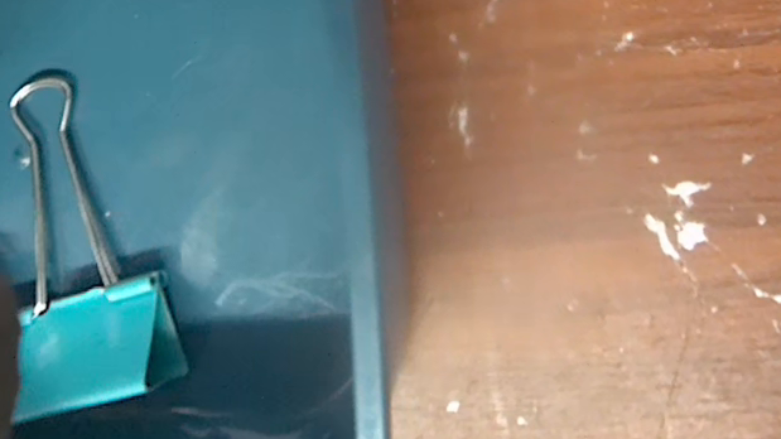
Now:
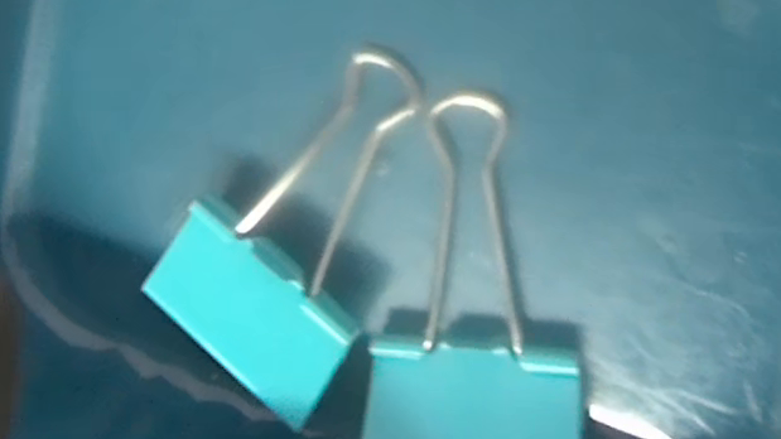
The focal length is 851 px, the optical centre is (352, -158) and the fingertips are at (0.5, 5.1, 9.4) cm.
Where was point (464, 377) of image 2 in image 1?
[71, 322]
